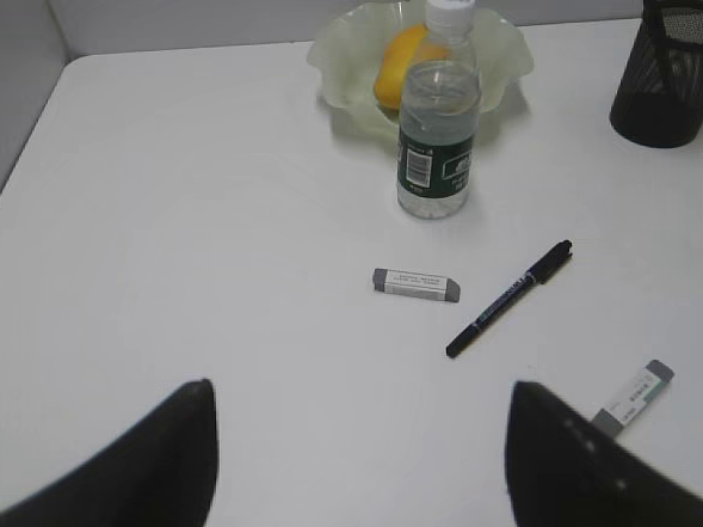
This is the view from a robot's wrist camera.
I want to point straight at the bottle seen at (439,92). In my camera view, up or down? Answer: up
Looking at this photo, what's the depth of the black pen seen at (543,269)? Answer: ~440 mm
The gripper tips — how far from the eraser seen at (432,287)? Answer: ~319 mm
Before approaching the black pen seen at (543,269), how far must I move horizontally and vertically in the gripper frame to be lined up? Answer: 142 mm to the right, then 84 mm down
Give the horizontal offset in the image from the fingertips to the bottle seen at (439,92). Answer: 60 mm to the right
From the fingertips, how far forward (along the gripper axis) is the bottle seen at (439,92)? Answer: ~324 mm
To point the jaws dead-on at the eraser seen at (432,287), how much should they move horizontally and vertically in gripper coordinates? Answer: 59 mm to the right, then 94 mm down
